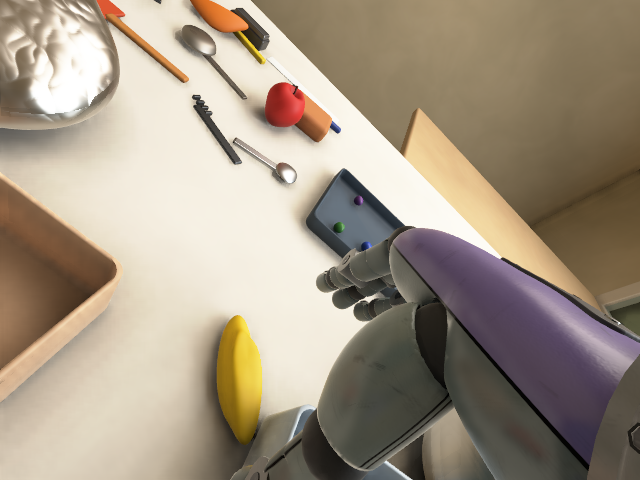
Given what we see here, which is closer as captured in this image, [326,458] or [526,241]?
[326,458]

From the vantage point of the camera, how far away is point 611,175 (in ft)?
7.268

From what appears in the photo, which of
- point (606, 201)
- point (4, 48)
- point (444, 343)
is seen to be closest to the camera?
point (444, 343)

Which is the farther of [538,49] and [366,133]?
[538,49]

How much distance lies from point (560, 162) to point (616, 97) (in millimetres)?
467

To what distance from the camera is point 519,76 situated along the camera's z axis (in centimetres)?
205.9

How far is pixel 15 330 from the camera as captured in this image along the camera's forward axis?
169mm

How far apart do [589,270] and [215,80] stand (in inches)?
93.67

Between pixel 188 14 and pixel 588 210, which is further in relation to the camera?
pixel 588 210

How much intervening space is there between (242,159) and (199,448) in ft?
0.913

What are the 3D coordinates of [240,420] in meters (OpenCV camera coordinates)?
(-0.051, 0.116, 0.201)

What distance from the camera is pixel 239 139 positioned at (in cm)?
36.8

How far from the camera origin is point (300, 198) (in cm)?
39.0

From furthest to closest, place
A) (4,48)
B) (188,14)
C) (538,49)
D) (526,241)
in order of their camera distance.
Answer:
1. (538,49)
2. (526,241)
3. (188,14)
4. (4,48)

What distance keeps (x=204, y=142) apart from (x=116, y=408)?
0.256 m

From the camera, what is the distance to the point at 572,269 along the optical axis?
2014mm

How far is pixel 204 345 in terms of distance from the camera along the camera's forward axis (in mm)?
229

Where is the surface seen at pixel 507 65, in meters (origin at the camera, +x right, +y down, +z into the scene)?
(1.230, -1.145, 2.045)

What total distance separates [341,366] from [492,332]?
41 millimetres

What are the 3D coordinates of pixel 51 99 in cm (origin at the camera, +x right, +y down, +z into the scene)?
(-17.4, -9.1, 20.3)

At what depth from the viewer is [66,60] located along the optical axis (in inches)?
8.18

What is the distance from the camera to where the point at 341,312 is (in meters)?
0.332

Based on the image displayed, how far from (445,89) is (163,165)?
2426mm
